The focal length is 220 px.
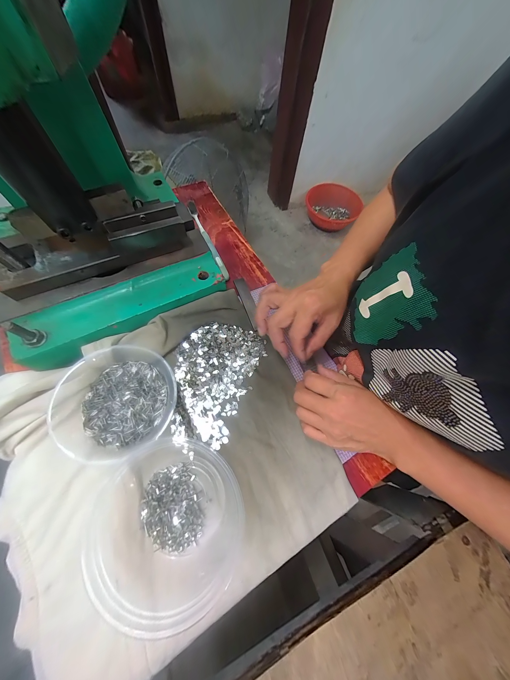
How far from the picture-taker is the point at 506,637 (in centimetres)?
19.4

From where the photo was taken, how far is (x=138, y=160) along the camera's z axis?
181.8 cm

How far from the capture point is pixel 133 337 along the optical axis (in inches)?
10.98

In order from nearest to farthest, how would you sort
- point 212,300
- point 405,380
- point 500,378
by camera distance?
point 500,378 < point 405,380 < point 212,300

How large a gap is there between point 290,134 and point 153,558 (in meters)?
1.591

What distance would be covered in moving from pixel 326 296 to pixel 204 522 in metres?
0.284

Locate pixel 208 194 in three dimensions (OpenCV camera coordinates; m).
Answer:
(-0.096, -0.304, 0.451)

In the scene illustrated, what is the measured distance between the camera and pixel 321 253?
4.557 feet

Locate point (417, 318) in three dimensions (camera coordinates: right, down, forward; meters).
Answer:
(0.143, -0.019, 0.190)

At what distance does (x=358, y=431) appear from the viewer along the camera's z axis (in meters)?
0.221

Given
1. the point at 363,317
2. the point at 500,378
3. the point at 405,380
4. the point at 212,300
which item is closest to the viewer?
the point at 500,378

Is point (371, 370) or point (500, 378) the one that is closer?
point (500, 378)

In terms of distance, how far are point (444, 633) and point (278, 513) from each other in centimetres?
16.4

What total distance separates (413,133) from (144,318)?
7.045 feet

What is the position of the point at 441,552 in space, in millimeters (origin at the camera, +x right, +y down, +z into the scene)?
(184, 210, 213)

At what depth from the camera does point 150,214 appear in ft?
0.863

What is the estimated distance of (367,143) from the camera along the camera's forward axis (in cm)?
138.5

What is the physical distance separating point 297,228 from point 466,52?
45.33 inches

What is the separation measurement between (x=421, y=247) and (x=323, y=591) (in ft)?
1.245

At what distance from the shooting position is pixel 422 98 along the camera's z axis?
1.270 m

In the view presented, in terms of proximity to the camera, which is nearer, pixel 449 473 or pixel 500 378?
pixel 500 378

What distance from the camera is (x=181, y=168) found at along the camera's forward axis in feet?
2.840

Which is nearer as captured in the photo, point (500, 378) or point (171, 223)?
point (500, 378)
